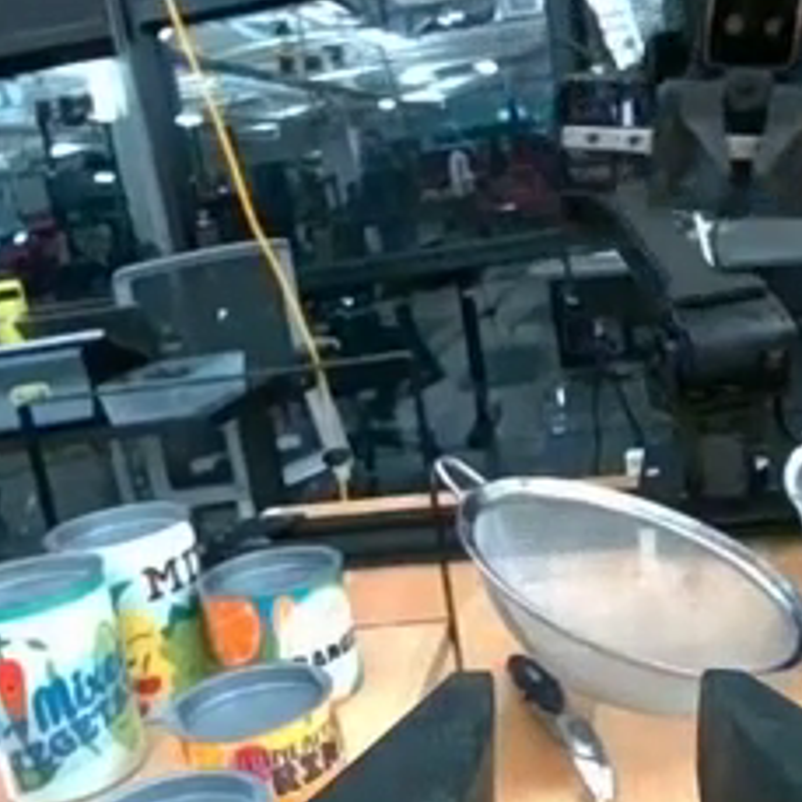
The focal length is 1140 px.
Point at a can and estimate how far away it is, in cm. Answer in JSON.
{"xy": [29, 625], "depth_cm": 42.0}
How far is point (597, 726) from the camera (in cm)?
53.3
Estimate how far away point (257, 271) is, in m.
2.65
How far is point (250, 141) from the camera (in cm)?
332.6
